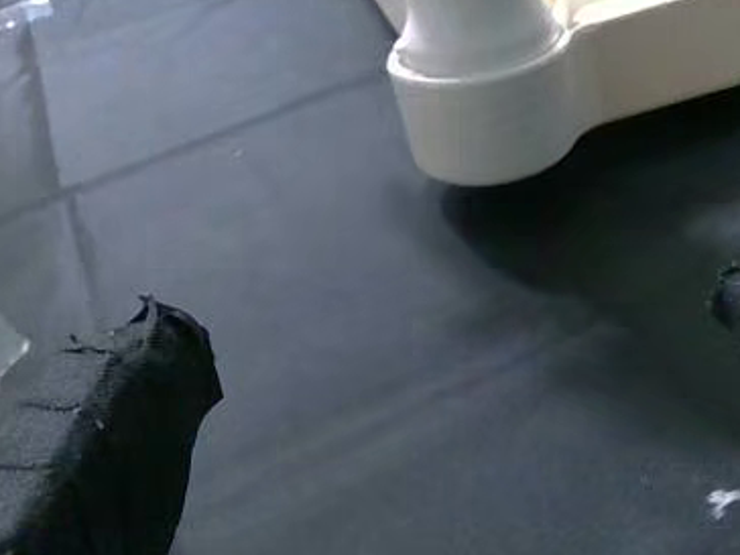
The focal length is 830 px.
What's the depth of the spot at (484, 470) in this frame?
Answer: 17.1 centimetres
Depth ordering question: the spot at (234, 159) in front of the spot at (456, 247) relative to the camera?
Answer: nope
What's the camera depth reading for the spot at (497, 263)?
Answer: 22.7 centimetres
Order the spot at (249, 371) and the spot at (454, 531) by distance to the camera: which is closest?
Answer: the spot at (454, 531)
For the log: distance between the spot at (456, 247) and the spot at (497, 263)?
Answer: 1.6 centimetres
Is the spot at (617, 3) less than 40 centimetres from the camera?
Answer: yep
